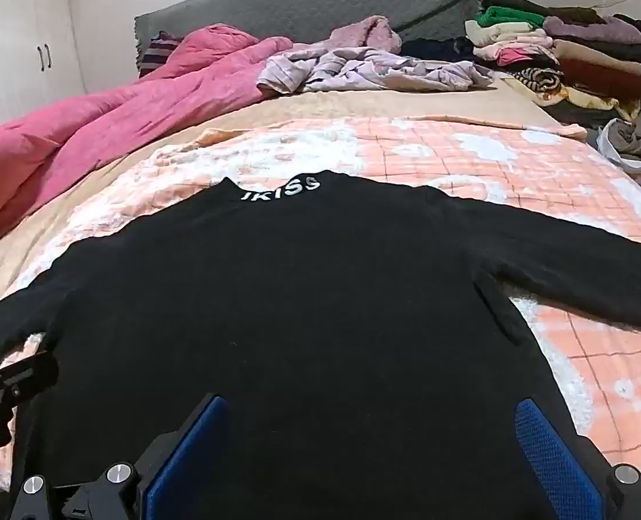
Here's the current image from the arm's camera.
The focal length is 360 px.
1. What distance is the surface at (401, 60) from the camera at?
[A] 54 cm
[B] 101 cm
[B] 101 cm
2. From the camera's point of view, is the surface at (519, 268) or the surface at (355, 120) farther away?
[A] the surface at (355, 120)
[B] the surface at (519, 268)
[A] the surface at (355, 120)
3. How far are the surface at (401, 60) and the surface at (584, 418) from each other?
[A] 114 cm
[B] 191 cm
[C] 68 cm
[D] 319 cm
[A] 114 cm
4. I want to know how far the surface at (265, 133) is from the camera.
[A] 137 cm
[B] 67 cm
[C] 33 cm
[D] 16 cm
[B] 67 cm
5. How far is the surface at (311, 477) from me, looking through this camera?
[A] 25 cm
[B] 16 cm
[B] 16 cm
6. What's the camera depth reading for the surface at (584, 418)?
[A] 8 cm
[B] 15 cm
[B] 15 cm
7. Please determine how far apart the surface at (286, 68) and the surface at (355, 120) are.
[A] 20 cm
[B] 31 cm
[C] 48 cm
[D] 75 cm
[C] 48 cm
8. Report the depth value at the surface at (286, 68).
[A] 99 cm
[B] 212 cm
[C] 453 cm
[A] 99 cm
